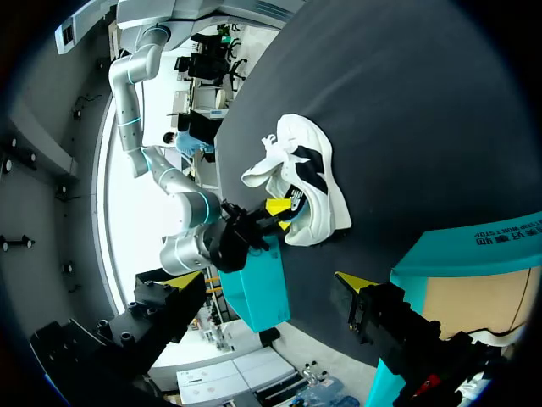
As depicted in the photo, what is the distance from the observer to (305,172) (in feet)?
1.003

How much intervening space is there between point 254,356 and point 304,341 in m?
1.370

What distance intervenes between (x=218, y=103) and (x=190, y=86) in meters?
1.749

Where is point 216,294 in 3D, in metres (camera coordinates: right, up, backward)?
(-0.919, -1.504, -2.749)

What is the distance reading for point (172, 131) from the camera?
2928mm

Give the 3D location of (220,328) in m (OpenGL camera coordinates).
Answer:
(-0.843, -2.086, -2.502)

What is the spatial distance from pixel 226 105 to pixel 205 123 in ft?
2.277

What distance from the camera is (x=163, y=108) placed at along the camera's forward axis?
9.280ft

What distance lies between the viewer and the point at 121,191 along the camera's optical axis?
236.8 centimetres

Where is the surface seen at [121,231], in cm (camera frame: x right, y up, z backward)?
(-258.4, -40.7, -231.8)

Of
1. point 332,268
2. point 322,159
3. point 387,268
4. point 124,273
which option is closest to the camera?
point 387,268

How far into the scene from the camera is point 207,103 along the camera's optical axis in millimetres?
3111

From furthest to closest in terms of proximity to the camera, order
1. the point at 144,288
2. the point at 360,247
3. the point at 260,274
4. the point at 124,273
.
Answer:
the point at 124,273 > the point at 260,274 > the point at 360,247 > the point at 144,288

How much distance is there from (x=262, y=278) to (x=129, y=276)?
3223 millimetres

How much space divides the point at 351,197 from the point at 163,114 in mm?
3931

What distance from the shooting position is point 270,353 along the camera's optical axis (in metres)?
2.432

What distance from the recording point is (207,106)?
309.2cm

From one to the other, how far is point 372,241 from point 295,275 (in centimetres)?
27.2

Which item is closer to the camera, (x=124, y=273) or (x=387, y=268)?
(x=387, y=268)

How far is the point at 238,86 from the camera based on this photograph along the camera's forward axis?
2.562m

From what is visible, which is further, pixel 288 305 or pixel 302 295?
pixel 288 305

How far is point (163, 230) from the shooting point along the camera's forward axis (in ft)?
8.842

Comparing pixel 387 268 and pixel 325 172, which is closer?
pixel 387 268
